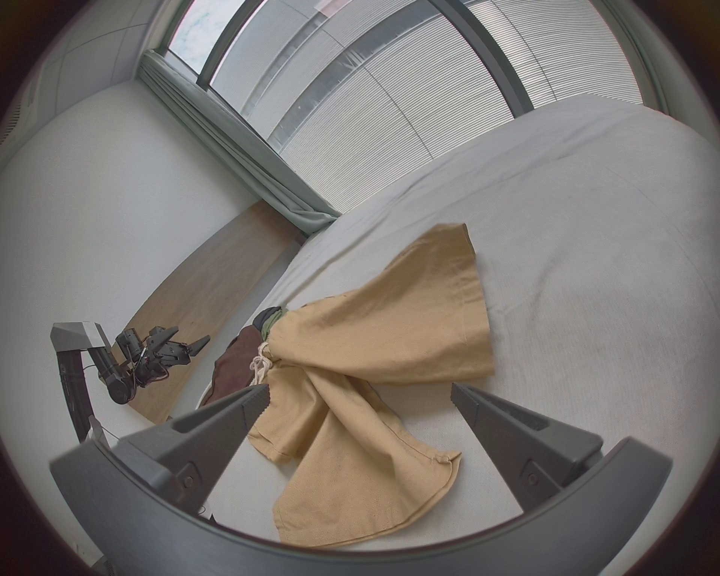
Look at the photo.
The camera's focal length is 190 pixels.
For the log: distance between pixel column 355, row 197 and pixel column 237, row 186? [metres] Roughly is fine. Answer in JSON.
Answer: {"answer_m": 0.88}
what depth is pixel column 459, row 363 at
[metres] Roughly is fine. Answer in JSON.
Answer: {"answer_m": 0.13}
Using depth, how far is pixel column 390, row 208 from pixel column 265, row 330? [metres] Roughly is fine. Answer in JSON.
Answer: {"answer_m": 0.57}
